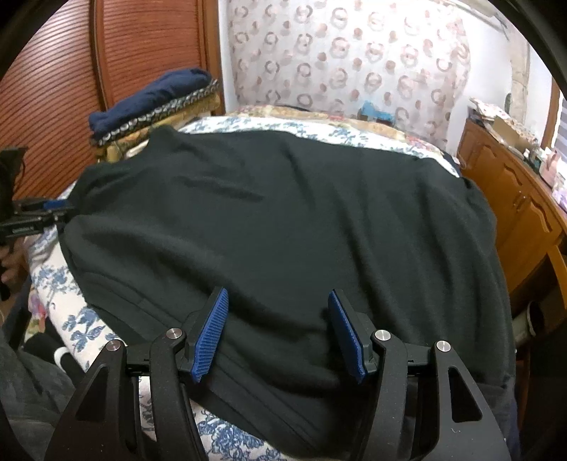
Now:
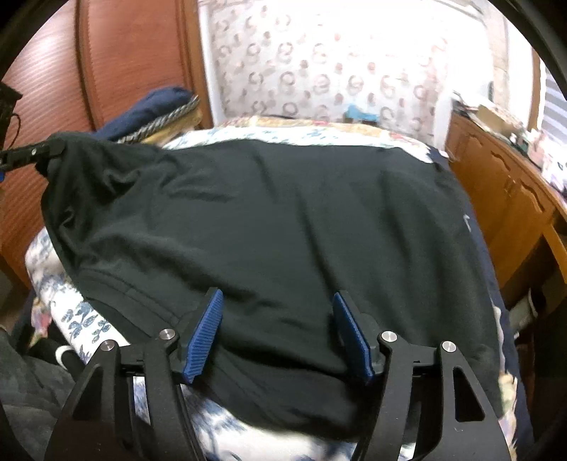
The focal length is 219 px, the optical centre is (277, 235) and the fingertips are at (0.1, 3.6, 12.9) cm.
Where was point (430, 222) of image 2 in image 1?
[467, 245]
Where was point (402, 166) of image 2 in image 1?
[437, 180]
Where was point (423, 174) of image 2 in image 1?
[455, 190]
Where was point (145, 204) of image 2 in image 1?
[159, 197]
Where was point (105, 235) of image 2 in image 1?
[113, 232]
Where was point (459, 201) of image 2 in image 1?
[489, 224]
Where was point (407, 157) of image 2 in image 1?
[440, 170]
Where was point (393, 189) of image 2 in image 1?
[432, 205]
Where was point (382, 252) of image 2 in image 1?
[424, 274]
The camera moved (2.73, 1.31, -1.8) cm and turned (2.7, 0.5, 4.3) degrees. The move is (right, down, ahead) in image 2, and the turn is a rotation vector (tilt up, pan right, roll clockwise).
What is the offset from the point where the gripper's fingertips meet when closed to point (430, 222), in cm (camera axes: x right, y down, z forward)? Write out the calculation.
Same point in image 1: (467, 245)
Lens distortion: too large to triangulate
Depth ≈ 14.0 cm
Right of the camera ≈ 11.8 cm
Down from the camera ≈ -1.0 cm
Offset = (right, down, depth) − fingertips = (11.8, -1.0, 14.0) − (0.1, 3.6, 12.9) = (11.7, -4.6, 1.1) cm
Is that point where the fingertips would close? no
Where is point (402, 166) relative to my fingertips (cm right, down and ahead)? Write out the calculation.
Same point in image 1: (437, 180)
Lens distortion: too large to triangulate
Depth ≈ 20.7 cm
Right of the camera ≈ 13.9 cm
Down from the camera ≈ -7.7 cm
Offset = (right, down, depth) − fingertips = (13.9, -7.7, 20.7) − (0.1, 3.6, 12.9) = (13.8, -11.3, 7.8) cm
Is that point where the fingertips would close? no
